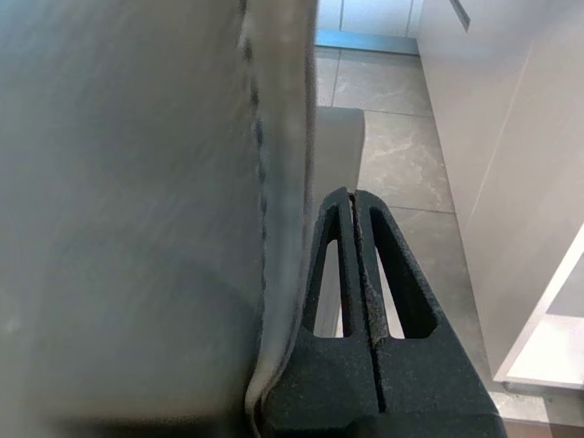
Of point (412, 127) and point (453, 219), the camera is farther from point (412, 127).
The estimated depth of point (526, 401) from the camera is 31in.
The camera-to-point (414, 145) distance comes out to 57in.
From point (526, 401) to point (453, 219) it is 21in.
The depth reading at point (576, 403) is 31in.
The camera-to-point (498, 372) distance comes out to 31in.
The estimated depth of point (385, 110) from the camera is 62in.
